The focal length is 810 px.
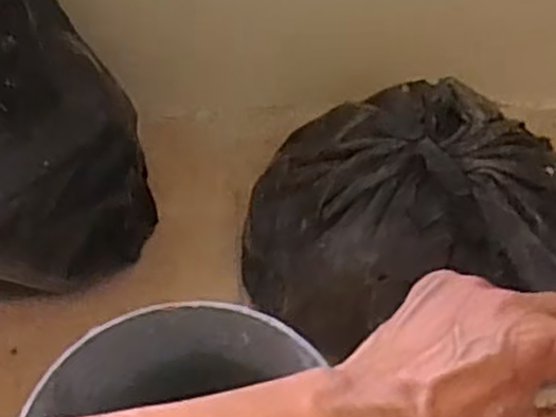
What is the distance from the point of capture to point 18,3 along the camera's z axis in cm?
51.1

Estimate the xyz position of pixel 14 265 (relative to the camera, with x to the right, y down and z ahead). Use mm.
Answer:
(-175, 38, 539)

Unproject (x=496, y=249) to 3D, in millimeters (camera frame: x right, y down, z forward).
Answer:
(148, 28, 548)

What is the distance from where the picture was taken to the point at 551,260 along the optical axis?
54.0 cm

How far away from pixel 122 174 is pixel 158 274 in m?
0.113

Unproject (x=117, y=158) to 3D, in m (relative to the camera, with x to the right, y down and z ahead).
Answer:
(-0.114, -0.036, 0.576)

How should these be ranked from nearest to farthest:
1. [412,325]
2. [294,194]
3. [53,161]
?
[412,325], [53,161], [294,194]

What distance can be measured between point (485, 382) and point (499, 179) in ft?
0.785

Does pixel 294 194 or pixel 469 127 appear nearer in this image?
pixel 469 127

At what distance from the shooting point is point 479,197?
53.3 centimetres

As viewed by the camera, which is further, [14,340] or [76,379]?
[14,340]

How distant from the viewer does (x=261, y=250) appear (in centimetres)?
64.2

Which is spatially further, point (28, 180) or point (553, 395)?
point (28, 180)

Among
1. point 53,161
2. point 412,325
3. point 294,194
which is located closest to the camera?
point 412,325

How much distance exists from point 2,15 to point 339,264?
0.269m

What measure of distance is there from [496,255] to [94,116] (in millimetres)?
288

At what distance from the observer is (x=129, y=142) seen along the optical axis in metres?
0.578

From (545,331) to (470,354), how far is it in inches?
1.25

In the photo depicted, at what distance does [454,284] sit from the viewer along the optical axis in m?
0.357

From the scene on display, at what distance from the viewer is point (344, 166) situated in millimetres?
579

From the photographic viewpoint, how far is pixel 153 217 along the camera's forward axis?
27.16 inches

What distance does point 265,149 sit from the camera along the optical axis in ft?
2.364

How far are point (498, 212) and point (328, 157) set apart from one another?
0.431 feet
